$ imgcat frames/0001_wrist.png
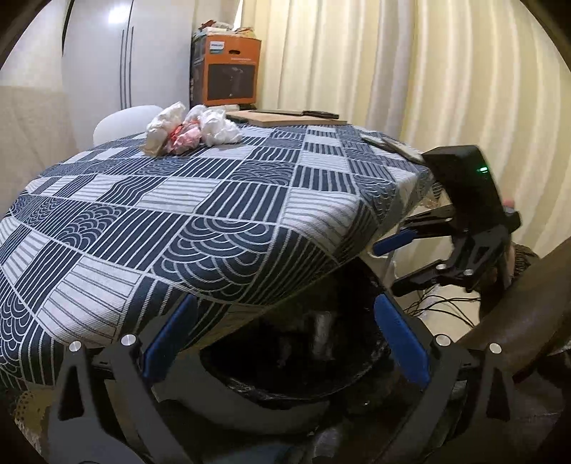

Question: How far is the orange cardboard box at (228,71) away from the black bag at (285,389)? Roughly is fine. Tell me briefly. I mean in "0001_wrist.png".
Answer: Somewhere around 1655 mm.

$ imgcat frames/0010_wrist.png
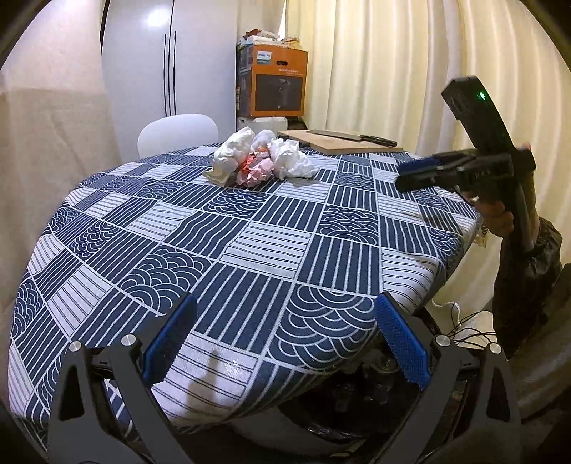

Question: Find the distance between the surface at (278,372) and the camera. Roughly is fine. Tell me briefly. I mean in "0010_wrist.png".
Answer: Looks like 119 mm.

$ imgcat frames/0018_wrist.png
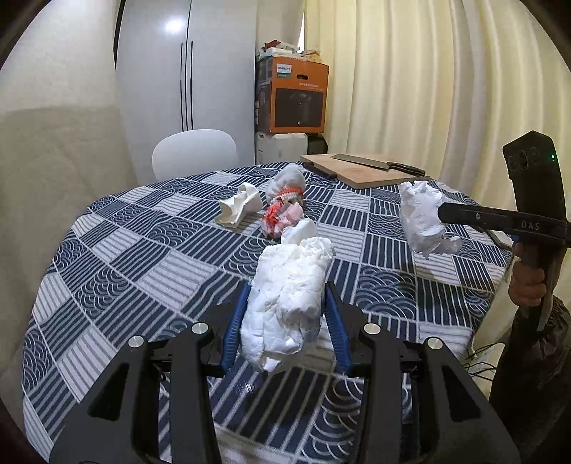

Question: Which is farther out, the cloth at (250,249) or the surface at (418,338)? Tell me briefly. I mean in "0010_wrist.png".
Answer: The cloth at (250,249), I'd say.

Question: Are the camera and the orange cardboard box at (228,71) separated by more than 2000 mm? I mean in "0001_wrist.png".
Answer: nope

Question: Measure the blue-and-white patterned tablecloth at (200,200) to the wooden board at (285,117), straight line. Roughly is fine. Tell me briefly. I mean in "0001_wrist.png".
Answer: roughly 480 mm

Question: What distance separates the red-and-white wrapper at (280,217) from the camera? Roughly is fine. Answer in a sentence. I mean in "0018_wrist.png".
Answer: That's 289 mm.

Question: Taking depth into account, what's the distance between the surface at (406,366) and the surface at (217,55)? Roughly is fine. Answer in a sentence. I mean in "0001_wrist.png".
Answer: I get 1647 mm.

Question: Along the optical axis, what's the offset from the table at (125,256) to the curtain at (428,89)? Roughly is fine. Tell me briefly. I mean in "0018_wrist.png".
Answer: About 483 mm further away.

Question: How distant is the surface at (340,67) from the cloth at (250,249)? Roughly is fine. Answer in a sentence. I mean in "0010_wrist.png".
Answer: I get 1398 mm.

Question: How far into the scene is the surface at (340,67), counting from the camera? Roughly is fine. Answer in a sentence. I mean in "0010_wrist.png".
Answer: That's 1060 mm.

